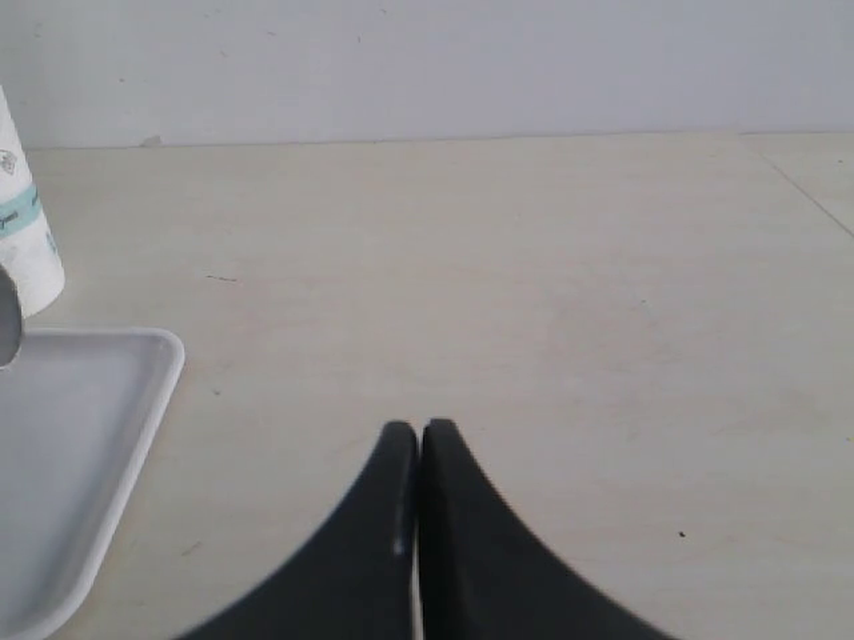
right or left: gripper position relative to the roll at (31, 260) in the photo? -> right
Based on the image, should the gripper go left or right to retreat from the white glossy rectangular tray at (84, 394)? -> right
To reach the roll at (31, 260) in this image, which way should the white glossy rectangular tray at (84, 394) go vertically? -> up
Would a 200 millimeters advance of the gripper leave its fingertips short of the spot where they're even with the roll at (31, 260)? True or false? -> true
